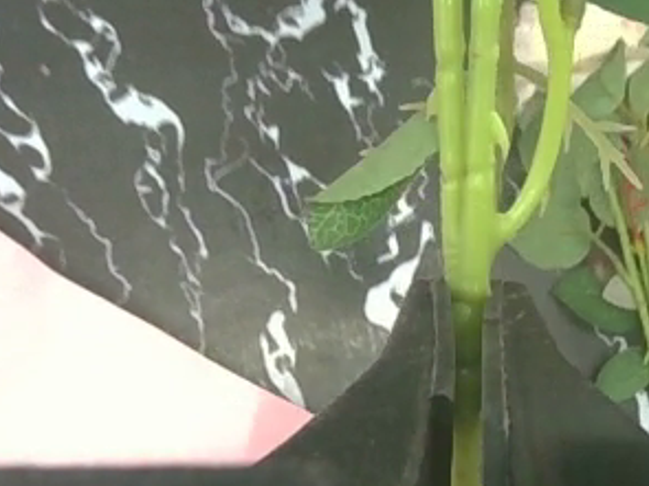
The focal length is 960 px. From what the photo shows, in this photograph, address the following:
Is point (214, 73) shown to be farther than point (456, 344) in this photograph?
Yes

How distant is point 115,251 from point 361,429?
33.9 centimetres

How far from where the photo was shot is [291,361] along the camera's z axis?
0.409 metres

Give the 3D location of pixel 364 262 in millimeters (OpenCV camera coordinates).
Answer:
(18, 8, 416)

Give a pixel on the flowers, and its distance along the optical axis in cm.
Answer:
[478,36], 12.3 cm

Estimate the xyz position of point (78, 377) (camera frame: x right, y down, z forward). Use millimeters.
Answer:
(-95, 53, 405)

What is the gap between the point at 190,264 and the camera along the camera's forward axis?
41.5 centimetres

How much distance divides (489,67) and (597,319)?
0.976 ft

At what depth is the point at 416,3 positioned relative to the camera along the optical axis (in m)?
0.436

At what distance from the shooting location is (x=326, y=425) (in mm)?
91

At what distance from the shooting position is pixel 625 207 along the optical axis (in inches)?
15.58

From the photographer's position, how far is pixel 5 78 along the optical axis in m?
0.425

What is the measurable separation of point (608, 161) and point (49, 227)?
234 millimetres

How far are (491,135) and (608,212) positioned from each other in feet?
0.960

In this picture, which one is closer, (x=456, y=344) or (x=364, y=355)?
(x=456, y=344)

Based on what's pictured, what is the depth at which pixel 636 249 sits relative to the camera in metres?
0.397

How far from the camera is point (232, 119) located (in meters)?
0.425

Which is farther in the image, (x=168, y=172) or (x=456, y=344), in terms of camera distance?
(x=168, y=172)
